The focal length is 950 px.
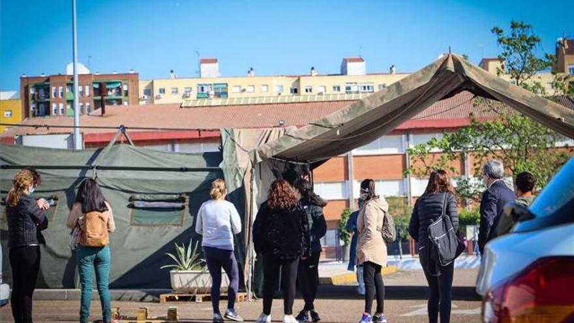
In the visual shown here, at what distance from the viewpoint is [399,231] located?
1896 inches

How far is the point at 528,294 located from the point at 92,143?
55981mm

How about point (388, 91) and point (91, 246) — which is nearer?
point (91, 246)

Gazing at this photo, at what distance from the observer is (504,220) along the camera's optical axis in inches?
182

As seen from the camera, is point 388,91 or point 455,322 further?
point 388,91

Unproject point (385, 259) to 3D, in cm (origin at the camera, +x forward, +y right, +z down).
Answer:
(1170, 121, 121)

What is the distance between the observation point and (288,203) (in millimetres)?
11266

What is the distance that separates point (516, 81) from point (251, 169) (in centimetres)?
1473

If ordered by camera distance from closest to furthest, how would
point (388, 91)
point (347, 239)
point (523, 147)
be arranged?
point (388, 91), point (523, 147), point (347, 239)

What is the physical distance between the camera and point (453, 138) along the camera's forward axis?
95.2 feet

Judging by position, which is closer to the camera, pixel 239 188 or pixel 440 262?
pixel 440 262

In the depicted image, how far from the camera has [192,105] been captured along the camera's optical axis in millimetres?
64125

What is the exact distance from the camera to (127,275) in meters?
17.9

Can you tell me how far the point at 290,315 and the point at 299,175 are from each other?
302 inches

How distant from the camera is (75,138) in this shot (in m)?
25.4

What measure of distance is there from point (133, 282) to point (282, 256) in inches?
290

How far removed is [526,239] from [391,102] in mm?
12207

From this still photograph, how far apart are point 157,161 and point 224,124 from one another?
40322 mm

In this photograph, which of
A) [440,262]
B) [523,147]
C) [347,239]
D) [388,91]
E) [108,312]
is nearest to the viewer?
[440,262]

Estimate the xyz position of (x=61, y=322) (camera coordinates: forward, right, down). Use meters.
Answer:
(13.16, -3.14, 2.24)

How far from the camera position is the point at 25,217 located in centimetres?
1052

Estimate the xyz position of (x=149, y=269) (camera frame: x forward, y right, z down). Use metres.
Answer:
(17.91, -2.61, 2.05)

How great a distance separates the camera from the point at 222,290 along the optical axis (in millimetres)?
16578
